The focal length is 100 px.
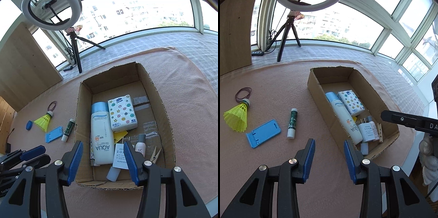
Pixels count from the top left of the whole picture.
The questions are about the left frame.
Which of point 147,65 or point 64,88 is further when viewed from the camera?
point 64,88

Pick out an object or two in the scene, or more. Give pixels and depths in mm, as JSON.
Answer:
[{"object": "open cardboard box", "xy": [165, 117], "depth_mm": 148}, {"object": "blue cap", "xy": [28, 125], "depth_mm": 372}, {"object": "white adapter", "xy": [120, 155], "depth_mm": 168}, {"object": "tripod", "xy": [75, 50], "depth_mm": 366}, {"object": "green lip balm tube", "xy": [69, 130], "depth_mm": 266}, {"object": "clothespin", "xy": [155, 156], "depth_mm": 156}]

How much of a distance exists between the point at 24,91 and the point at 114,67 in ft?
1.785

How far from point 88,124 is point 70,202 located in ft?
0.701

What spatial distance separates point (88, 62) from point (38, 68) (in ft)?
0.792

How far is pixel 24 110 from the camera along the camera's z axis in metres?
0.501

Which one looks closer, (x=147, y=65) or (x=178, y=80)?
(x=178, y=80)

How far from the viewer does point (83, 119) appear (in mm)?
229

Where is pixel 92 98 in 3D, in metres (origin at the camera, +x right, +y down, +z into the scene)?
(-0.047, -0.032, 0.299)

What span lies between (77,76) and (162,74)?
31.3 cm

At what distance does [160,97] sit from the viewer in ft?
0.529

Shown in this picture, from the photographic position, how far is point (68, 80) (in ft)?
1.395

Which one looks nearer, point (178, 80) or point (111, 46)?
point (178, 80)

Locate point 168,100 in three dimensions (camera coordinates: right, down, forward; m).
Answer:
(0.142, -0.022, 0.218)

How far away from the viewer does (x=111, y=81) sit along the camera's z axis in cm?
27.4

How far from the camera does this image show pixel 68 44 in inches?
16.29

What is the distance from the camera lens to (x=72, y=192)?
0.587 feet

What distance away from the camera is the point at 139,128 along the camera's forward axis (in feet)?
0.683
